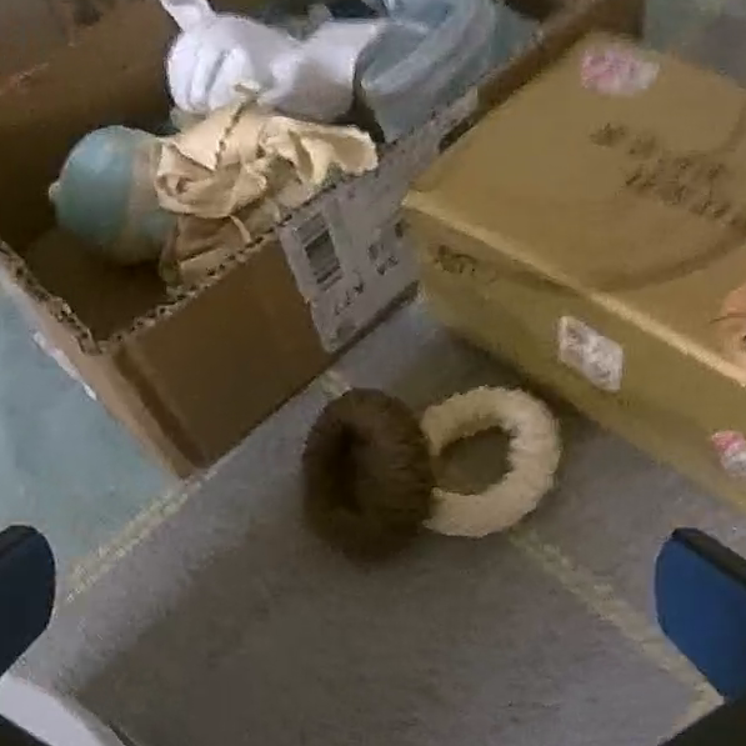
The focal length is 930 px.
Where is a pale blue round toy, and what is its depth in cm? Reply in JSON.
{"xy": [100, 195], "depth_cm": 28.8}
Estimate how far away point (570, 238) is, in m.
0.225
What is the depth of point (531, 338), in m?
0.248
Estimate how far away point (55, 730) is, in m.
0.163
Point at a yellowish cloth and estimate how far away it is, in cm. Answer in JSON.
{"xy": [245, 166], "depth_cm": 27.6}
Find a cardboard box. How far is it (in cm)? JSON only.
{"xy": [704, 263], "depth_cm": 21.1}
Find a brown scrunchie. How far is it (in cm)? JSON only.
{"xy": [370, 477], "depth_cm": 24.3}
